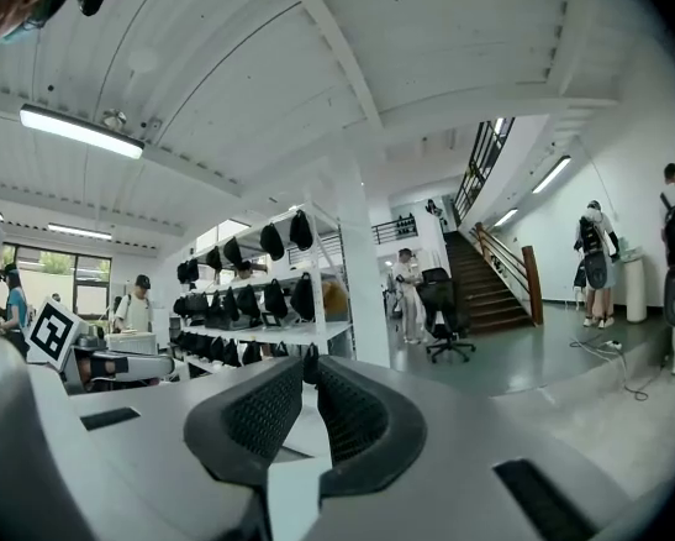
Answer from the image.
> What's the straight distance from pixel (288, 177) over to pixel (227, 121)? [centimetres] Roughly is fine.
85 centimetres.
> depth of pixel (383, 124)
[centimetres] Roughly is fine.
149 centimetres.
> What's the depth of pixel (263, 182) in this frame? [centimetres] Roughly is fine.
201 centimetres.
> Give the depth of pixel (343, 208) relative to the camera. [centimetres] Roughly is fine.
159 centimetres.
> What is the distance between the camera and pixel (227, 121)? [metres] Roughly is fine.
1.26 metres.
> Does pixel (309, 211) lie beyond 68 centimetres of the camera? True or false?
True.
